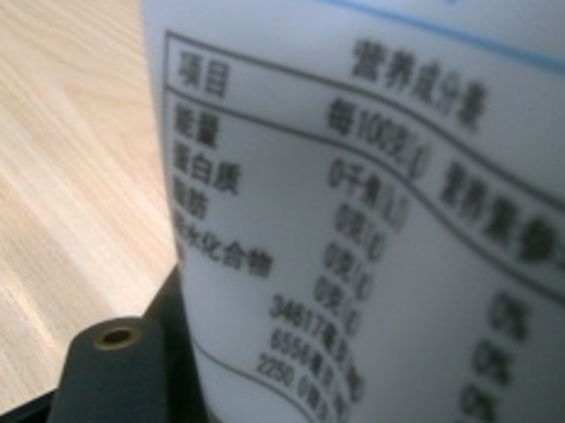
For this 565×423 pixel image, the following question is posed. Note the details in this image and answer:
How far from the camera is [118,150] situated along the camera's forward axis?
0.817 ft

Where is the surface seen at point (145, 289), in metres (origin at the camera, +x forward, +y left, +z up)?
(0.183, 0.045, -0.026)

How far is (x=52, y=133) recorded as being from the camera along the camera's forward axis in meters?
0.26

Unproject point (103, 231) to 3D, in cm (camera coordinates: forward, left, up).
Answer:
(20.7, 6.6, -0.7)

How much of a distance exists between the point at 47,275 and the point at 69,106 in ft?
0.40

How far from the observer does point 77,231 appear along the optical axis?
0.21 metres

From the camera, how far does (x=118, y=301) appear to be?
0.588ft

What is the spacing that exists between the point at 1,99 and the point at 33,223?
0.11 metres

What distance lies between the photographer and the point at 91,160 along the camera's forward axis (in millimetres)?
243

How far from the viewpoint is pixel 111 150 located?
9.80 inches

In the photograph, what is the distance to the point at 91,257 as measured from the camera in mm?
195

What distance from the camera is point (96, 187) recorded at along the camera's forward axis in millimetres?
227

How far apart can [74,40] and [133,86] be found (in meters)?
0.08

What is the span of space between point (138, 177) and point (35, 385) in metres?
0.10

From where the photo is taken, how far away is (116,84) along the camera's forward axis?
0.982 ft

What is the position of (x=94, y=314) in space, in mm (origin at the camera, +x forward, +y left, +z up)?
(175, 59, -33)
